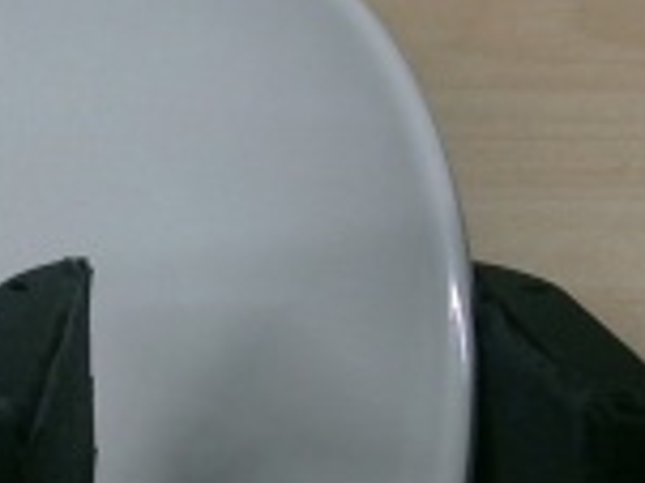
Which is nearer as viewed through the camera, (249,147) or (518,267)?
(249,147)

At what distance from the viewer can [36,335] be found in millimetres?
79

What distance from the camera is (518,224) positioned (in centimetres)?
16.2

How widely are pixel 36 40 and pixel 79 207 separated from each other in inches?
1.40

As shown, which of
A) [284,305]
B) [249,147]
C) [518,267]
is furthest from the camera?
[518,267]

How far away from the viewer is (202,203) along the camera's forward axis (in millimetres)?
134

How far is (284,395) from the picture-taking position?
0.334ft

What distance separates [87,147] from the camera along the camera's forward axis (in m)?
0.157

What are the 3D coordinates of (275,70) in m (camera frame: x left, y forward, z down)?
(0.007, 0.134, -0.024)

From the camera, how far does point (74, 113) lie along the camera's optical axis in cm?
16.0

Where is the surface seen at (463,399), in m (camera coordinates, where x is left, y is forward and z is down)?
(-0.013, 0.091, 0.015)

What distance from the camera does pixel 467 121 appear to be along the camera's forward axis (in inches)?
6.86

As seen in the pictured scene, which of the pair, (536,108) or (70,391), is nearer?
(70,391)

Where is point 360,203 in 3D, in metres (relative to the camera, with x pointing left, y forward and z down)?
(-0.004, 0.110, -0.004)

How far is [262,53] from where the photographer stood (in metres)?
0.137

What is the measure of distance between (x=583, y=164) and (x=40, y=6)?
0.326 feet

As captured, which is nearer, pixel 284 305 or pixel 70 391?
pixel 70 391

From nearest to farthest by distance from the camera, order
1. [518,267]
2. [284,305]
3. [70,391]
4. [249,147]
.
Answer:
[70,391], [284,305], [249,147], [518,267]

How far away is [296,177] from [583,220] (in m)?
0.059

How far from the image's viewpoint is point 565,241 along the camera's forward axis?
0.519ft

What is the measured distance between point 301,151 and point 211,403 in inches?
1.40

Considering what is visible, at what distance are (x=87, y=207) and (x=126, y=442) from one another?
0.168 ft

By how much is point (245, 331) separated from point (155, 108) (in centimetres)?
5.2
